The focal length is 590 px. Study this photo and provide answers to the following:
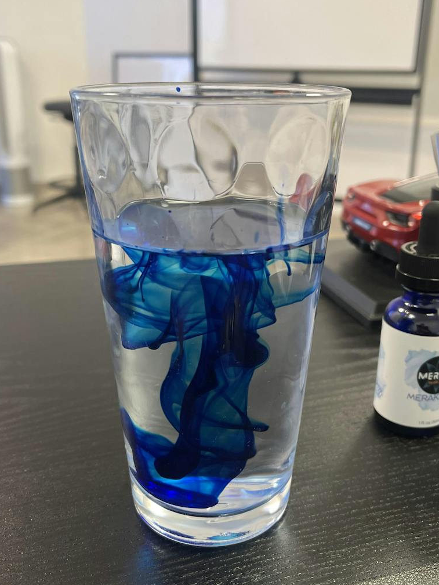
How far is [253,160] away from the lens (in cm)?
22

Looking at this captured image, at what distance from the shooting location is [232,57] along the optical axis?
2.20 meters

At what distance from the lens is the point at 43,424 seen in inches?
13.8

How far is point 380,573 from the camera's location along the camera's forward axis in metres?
0.24

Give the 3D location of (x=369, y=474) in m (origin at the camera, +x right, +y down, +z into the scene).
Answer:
(0.08, 0.09, 0.31)

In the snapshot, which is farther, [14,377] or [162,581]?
[14,377]

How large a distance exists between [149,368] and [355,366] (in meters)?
0.21

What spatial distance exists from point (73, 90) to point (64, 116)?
249 centimetres

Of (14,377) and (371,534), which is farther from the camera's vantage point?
(14,377)

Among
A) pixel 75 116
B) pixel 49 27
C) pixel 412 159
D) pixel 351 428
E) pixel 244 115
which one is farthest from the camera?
pixel 49 27

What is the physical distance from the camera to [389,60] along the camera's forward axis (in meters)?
1.88

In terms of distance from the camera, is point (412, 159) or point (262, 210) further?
point (412, 159)

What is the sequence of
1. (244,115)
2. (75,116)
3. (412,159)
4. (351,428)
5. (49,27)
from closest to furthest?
(244,115) < (75,116) < (351,428) < (412,159) < (49,27)

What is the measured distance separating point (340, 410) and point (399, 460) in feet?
0.17

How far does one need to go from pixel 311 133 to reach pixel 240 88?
3 cm

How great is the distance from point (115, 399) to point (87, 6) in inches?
107

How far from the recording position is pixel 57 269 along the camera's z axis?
23.7 inches

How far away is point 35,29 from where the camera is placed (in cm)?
267

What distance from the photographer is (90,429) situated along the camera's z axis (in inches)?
13.6

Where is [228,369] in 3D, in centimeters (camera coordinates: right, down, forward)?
(0, 3, 24)

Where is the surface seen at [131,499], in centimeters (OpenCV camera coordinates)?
(-4, 10, 29)

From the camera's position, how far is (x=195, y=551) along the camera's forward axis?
0.26 metres

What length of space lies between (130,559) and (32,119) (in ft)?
9.35
